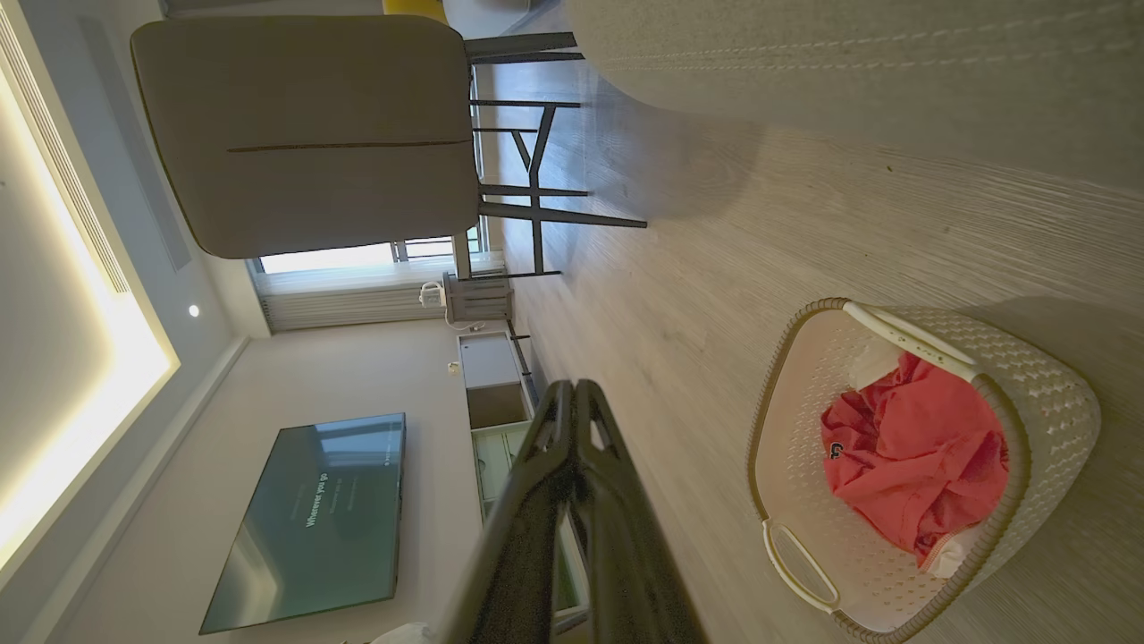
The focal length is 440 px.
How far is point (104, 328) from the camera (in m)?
2.472
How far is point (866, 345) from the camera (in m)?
0.451
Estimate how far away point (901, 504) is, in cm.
40.8
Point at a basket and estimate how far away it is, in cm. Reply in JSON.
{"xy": [855, 578], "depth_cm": 44.2}
